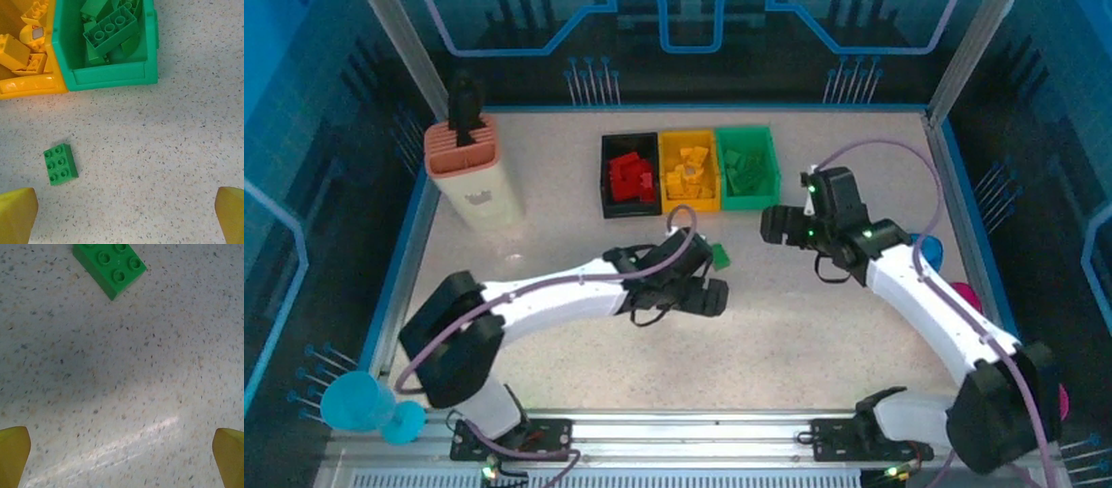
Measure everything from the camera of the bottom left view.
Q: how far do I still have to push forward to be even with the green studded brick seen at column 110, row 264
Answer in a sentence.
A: Moving straight along its axis, the tool tip reaches the level of the green studded brick seen at column 110, row 264 after 9.4cm.
